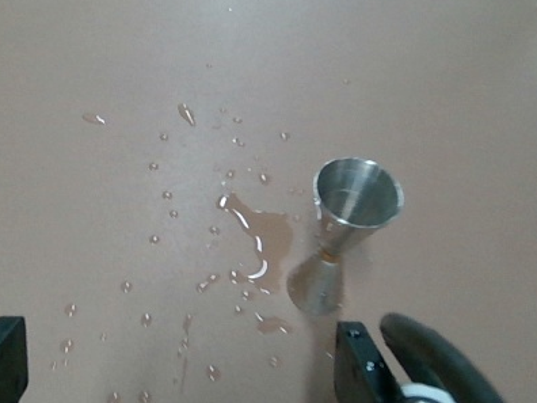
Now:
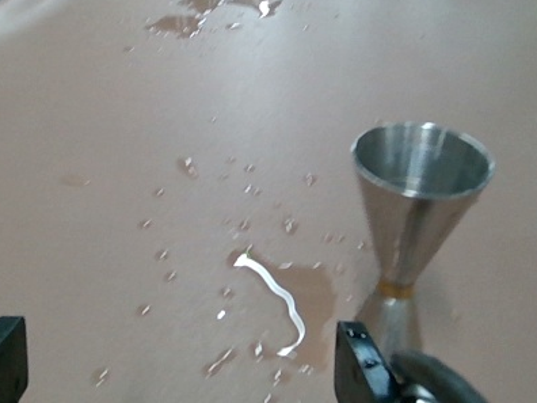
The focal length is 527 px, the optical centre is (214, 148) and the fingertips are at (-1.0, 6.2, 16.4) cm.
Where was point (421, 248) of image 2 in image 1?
[348, 243]
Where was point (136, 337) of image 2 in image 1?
[148, 259]
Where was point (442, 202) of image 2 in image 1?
[365, 230]
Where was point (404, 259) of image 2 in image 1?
[337, 244]
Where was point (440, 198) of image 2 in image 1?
[363, 229]
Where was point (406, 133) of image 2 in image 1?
[355, 167]
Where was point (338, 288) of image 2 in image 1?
[294, 232]
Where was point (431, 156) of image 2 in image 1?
[369, 182]
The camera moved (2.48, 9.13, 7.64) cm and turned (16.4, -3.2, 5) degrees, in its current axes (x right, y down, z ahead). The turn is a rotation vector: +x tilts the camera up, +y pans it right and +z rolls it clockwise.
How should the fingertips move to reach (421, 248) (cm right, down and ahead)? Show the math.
Match in image 1: (348, 243)
Lens distortion: small
With the camera's turn undone = (348, 243) rotated by (-16.4, 3.2, -5) degrees = (411, 400)
Disparity in y = 400 - 248 = 152 px
Pixels from centre = 400 - 148 = 252 px
Depth = (focal length · move down - pixels from centre · move ahead) / disparity = (527 · 9.13 - 252 · 7.64) / 152 = (4811.51 - 1925.28) / 152 = 2886.23 / 152 = 19.0 cm
Right of the camera = (x - centre x) · depth / focal length = (421 - 214) · 19.0 / 527 = 7.5 cm
Down from the camera = (y - centre y) · depth / focal length = (248 - 148) · 19.0 / 527 = 3.6 cm
Offset = (right, down, depth) - fingertips = (7.5, 3.6, 19.0) - (-1.0, 6.2, 16.4) = (8.5, -2.6, 2.6) cm
Between the fingers? no
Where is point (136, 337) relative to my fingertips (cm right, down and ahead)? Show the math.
Match in image 1: (148, 259)
Lens distortion: small
With the camera's turn undone = (148, 259) rotated by (-16.4, 3.2, -5) degrees = (190, 435)
Disparity in y = 435 - 337 = 98 px
Pixels from centre = 435 - 148 = 287 px
Depth = (focal length · move down - pixels from centre · move ahead) / disparity = (527 · 9.13 - 287 · 7.64) / 98 = (4811.51 - 2192.68) / 98 = 2618.83 / 98 = 26.7 cm
Right of the camera = (x - centre x) · depth / focal length = (136 - 214) · 26.7 / 527 = -4.0 cm
Down from the camera = (y - centre y) · depth / focal length = (337 - 148) · 26.7 / 527 = 9.6 cm
Offset = (right, down, depth) - fingertips = (-4.0, 9.6, 26.7) - (-1.0, 6.2, 16.4) = (-3.0, 3.4, 10.3) cm
Between the fingers? no
